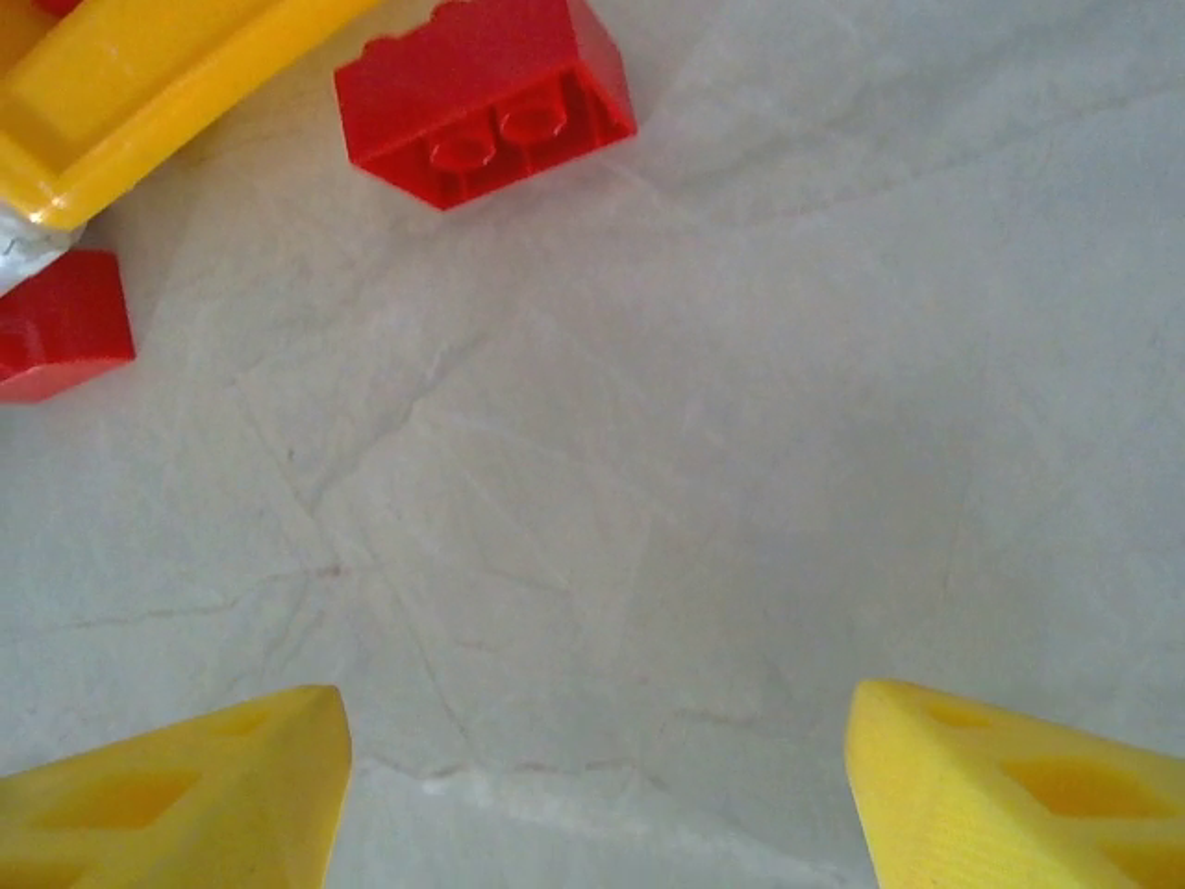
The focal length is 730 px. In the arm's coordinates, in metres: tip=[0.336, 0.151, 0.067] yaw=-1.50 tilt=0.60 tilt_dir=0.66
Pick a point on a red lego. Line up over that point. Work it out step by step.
Red lego: at (504, 91)
Going straight down, the gripper lands at: (693, 631)
Gap right in the image ≈ -0.022 m
Gap up in the image ≈ 0.097 m
Image right, in the arm's axes = (cos(yaw), sin(yaw)) = (cos(-1.50), sin(-1.50)) = (0.071, -0.997)
Image up, in the arm's axes = (-sin(yaw), cos(yaw)) = (0.997, 0.071)
Move = gap right × image right + gap up × image up = -0.022 × (0.071, -0.997) + 0.097 × (0.997, 0.071) = (0.095, 0.029) m
Target = tip + move = (0.336, 0.151) + (0.095, 0.029) = (0.431, 0.180) m
Distance to move = √(0.095² + 0.029²) = 0.099 m
Lined up to begin with (within 0.02 m)? 0.099 ≥ 0.02, so no
